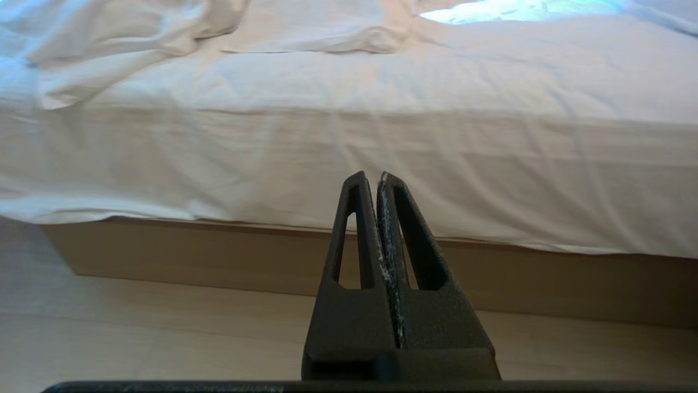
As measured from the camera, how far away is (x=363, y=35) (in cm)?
65.5

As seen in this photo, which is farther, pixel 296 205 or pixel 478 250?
pixel 478 250

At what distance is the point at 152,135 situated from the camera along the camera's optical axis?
0.609 m

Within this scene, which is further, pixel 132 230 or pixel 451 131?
pixel 132 230

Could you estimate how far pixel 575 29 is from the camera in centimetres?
84.4

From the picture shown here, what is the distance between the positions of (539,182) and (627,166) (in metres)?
0.121

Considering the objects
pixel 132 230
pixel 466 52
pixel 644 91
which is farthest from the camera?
pixel 132 230

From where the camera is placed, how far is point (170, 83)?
0.586m

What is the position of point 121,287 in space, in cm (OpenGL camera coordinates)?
(-61.5, -24.2, -94.9)

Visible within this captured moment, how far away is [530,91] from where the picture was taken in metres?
0.537

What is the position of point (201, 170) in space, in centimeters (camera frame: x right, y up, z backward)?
(-26.0, 4.7, -62.2)

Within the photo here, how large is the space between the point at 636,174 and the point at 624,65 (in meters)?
0.212

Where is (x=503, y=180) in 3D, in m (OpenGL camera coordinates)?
(0.242, 0.026, -0.555)

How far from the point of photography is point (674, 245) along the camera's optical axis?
575mm

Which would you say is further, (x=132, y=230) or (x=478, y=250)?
(x=132, y=230)

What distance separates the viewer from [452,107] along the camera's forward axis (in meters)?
0.532

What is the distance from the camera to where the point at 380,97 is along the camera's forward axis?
0.553 metres

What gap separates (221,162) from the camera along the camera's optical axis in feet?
1.992

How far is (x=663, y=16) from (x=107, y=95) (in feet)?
3.921

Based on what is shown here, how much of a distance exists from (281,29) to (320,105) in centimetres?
26.1

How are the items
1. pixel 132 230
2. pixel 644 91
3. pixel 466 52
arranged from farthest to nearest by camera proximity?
pixel 132 230
pixel 466 52
pixel 644 91

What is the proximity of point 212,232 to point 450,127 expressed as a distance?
1.858ft

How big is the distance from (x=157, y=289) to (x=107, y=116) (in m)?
0.520
